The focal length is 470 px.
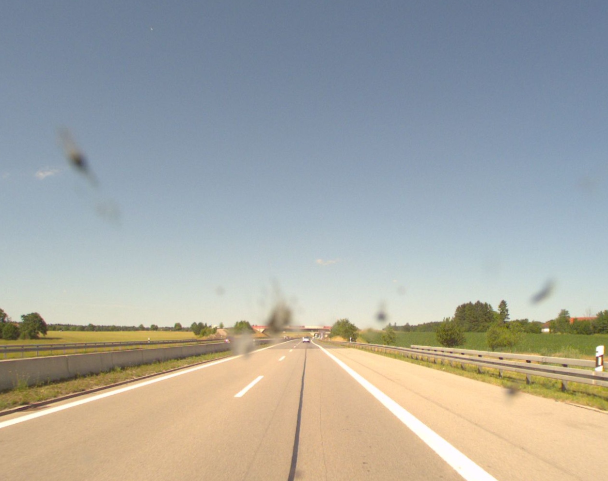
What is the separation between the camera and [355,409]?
8984 mm

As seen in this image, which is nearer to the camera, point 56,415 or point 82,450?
point 82,450

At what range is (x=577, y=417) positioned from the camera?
790 cm

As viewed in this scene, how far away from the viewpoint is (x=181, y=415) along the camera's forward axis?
28.3 feet

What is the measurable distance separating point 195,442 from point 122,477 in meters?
1.79

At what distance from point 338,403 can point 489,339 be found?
62388 mm

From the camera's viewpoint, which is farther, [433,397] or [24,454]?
[433,397]

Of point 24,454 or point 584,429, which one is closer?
point 24,454

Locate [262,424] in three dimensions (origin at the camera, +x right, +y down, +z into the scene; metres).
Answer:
(-0.70, 3.08, 7.59)

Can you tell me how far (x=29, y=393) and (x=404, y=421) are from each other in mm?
9354

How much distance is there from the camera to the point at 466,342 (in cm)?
7558

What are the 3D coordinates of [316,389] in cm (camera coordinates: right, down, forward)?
(35, 413, 1275)

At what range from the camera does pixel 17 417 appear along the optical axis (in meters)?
8.52

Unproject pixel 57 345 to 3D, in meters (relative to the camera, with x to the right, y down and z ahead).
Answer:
(-20.47, 8.68, 38.12)

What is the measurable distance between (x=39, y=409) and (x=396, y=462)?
26.5ft

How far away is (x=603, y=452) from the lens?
17.9ft

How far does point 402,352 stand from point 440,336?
4942 cm

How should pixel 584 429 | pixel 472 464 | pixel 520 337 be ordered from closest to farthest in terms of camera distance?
pixel 472 464, pixel 584 429, pixel 520 337

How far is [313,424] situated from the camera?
7.57 m

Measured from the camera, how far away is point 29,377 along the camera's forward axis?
1217cm

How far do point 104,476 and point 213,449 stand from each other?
1.55 metres

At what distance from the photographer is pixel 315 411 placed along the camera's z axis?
8.97 m

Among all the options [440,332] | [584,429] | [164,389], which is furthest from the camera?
[440,332]
